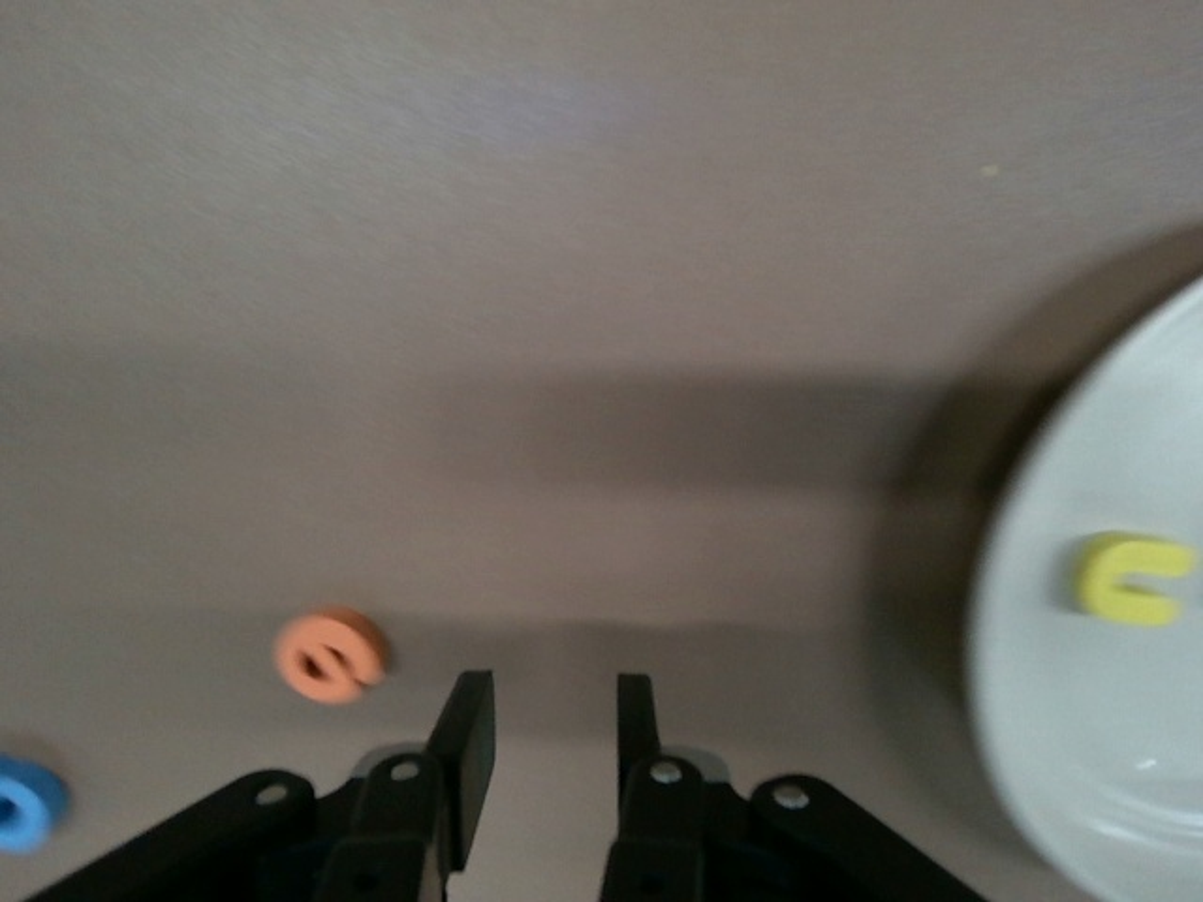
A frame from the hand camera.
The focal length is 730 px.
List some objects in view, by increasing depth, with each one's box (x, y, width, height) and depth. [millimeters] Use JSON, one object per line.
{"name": "yellow foam letter", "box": [1075, 532, 120, 94], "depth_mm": 186}
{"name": "white plate", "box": [970, 282, 233, 620], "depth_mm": 205}

